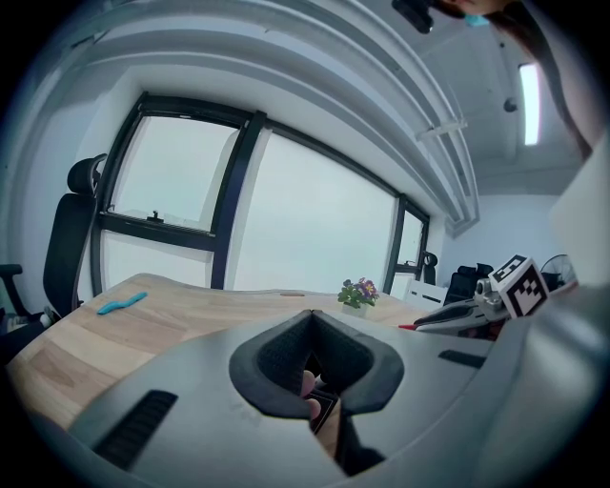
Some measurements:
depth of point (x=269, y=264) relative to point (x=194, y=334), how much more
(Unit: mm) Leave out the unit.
707
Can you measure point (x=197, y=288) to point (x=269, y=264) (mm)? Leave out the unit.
520
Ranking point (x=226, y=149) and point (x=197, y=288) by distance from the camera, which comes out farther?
point (x=226, y=149)
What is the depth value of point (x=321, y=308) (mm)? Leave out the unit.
553
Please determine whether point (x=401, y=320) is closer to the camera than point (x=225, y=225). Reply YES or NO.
YES
